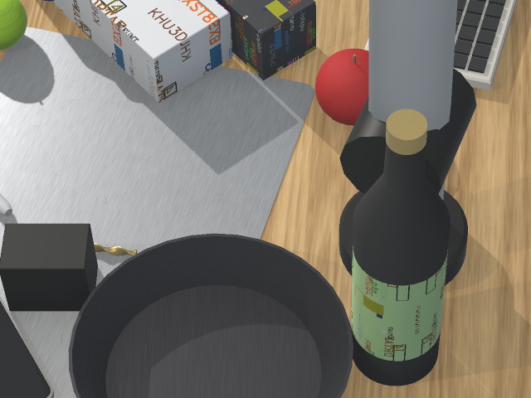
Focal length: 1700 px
How much is the distance from the bottle seen at (399, 262) to the box seen at (47, 266)?
Answer: ~0.33 m
Camera-to-bottle seen at (399, 262) range?
Answer: ~1.31 m
Given 3 m, is the box seen at (47, 266) nearer the camera than that?
Answer: Yep
Give the depth of the spot at pixel (350, 94) relative to the camera.
Answer: ~1.58 m
From where this photo was taken, how far away is the spot at pixel (231, 340)?
Answer: ~1.48 m
How much distance separates the camera from the spot at pixel (488, 29)?
Answer: ~1.68 m
Please report the distance between the lens and the spot at pixel (287, 344).
Answer: ~1.48 m
